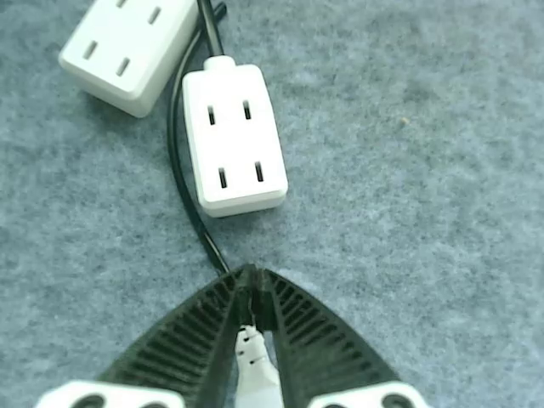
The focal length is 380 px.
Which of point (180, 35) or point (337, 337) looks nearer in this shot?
point (337, 337)

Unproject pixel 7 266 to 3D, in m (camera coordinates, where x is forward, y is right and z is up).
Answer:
(0.133, -0.095, -0.021)

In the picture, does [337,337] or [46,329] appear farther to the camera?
[46,329]

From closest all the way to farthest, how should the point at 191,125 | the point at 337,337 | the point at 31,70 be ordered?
the point at 337,337 < the point at 191,125 < the point at 31,70

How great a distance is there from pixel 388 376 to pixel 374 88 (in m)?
0.11

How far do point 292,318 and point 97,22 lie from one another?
0.12m

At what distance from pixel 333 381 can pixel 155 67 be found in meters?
0.11

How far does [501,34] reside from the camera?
16.3cm

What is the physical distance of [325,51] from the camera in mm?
157

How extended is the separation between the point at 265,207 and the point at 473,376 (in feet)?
0.31

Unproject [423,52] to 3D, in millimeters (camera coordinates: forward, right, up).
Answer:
(159, 59, 63)

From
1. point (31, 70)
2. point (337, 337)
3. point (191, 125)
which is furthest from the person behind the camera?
point (31, 70)

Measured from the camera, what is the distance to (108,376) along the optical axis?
8.0 centimetres

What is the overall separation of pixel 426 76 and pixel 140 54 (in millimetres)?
110

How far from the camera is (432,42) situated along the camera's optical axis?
0.527 ft

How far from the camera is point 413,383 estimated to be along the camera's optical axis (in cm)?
13.4

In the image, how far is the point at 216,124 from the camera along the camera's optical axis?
0.13 metres

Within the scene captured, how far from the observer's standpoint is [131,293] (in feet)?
0.44

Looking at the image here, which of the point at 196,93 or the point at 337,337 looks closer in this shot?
the point at 337,337

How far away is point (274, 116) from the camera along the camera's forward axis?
150mm

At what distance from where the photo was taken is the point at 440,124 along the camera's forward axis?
15.3 centimetres

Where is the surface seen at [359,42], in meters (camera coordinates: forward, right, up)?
(0.158, 0.032, 0.067)

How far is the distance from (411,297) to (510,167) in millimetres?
65
